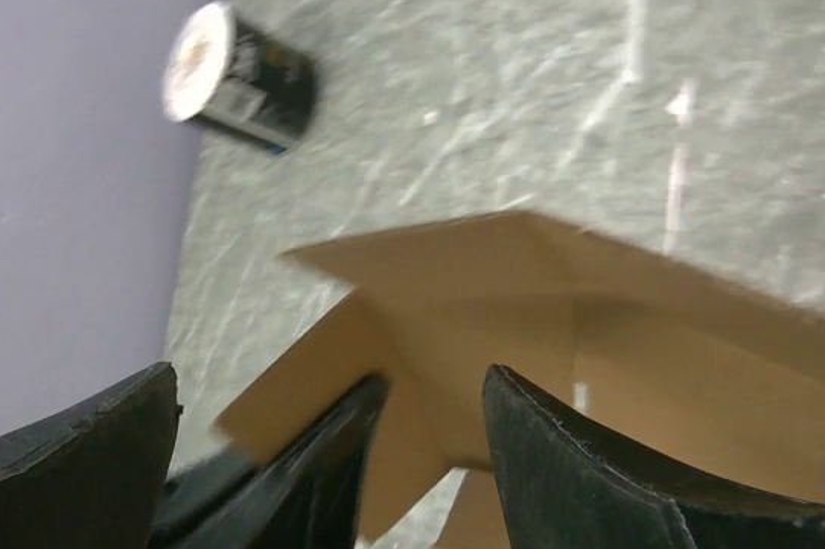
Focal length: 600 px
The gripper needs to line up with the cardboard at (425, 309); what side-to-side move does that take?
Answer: Right by 0.029 meters.
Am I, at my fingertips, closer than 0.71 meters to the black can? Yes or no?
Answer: Yes.
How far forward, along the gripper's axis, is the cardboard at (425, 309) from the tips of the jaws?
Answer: ~0.043 meters.
